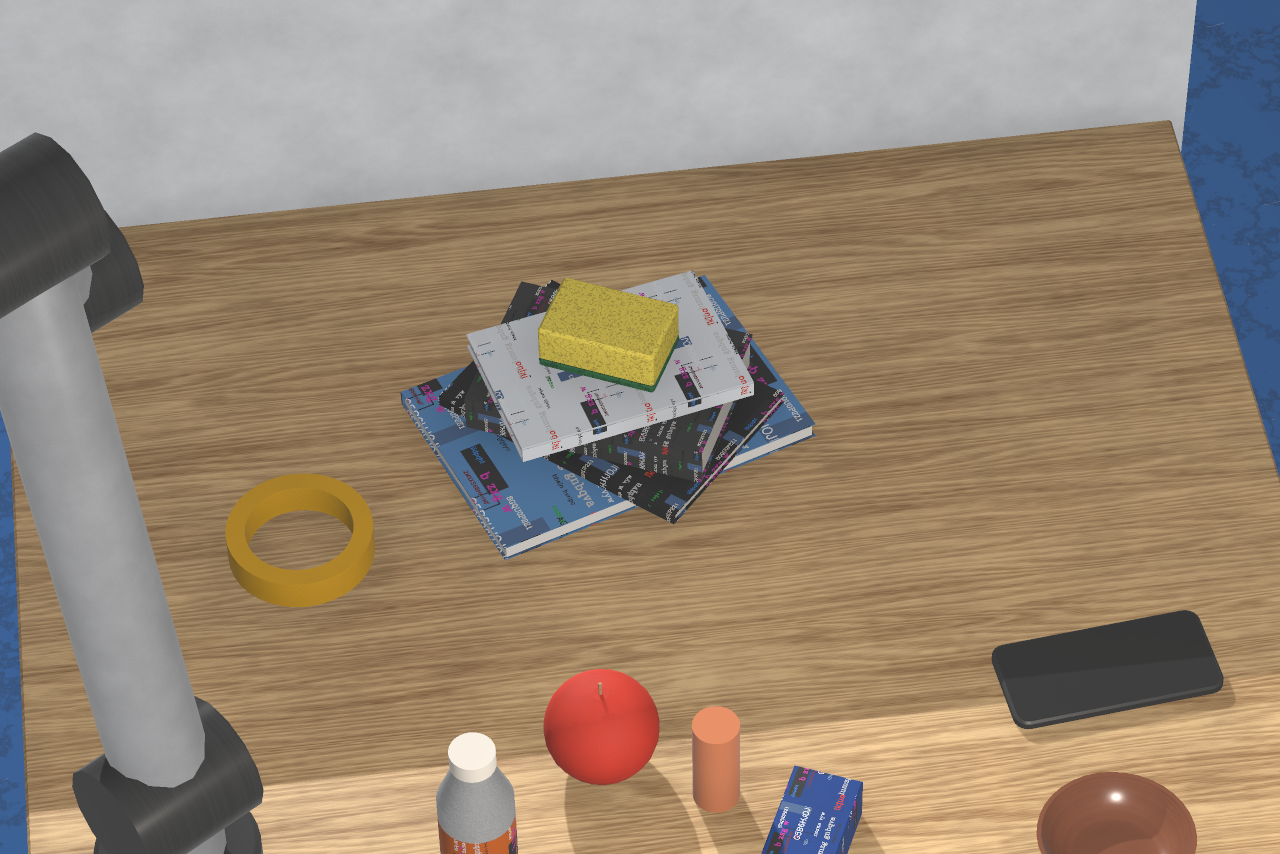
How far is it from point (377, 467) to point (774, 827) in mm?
447

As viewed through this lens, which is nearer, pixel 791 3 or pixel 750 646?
pixel 750 646

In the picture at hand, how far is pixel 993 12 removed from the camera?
325.0 cm

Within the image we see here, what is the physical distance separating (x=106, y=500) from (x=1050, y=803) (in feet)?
2.210

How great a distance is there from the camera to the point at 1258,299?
14.688 feet

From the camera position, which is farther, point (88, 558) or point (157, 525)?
point (157, 525)

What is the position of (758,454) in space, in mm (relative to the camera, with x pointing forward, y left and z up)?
(3128, -84, -20)

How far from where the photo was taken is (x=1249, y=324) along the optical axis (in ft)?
14.611

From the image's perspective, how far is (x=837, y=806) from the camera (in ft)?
9.431

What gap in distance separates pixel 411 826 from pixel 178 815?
197mm

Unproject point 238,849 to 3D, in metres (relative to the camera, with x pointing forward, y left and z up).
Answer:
(2.860, 0.261, -0.275)

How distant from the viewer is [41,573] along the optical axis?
3068mm

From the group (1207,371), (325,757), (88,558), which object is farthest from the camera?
(1207,371)

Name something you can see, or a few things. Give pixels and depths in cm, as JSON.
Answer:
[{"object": "phone", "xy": [1107, 669], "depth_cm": 298.4}, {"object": "cylinder", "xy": [716, 759], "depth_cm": 287.5}]

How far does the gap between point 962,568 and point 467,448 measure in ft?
1.190

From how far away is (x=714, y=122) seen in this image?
3.296 metres

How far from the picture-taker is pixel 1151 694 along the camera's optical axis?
9.739ft

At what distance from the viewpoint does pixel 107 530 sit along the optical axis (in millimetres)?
2644
